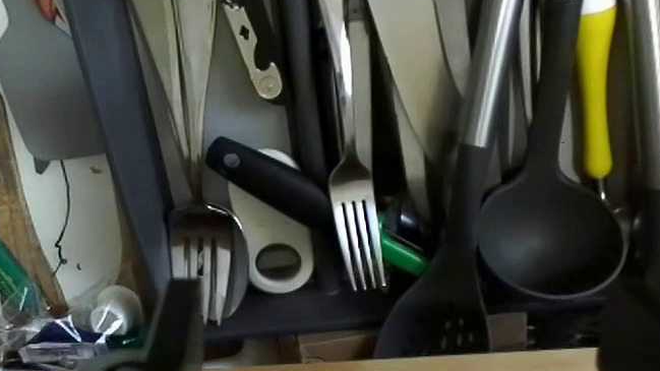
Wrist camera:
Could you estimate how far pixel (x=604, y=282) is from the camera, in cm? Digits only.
42.6
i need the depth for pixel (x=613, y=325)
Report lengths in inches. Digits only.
6.3
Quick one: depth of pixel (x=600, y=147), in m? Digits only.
0.455
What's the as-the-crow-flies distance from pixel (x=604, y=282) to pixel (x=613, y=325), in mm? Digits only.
282
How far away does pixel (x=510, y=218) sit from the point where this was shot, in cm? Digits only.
46.3
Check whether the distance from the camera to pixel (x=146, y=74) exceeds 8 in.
Yes.
